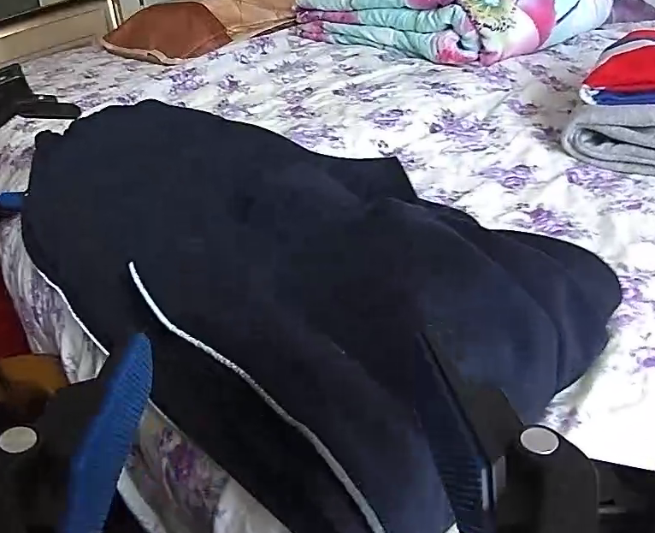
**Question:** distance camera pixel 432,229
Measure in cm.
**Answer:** 25.1

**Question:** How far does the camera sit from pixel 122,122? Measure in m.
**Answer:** 0.460

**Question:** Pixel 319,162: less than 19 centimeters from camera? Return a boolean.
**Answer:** false

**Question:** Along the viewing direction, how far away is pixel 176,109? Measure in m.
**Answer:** 0.473

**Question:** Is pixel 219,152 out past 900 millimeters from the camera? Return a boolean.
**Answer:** false

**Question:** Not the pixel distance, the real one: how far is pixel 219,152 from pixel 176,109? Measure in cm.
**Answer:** 11.5

